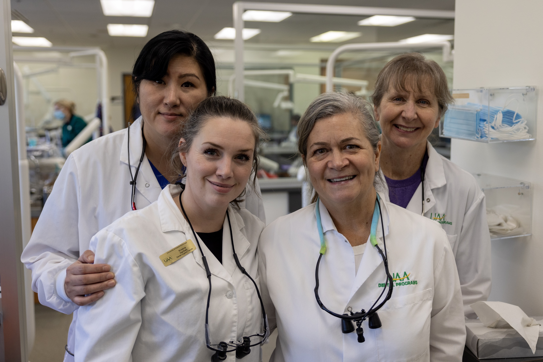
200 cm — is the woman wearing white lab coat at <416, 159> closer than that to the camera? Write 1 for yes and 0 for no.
1
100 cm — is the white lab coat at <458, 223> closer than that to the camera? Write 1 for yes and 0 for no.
0
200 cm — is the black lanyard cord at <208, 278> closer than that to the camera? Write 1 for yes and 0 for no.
1
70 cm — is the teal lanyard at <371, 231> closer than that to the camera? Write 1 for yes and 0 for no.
0
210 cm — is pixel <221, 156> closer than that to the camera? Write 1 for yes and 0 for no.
1
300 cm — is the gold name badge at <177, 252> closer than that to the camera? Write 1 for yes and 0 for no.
1
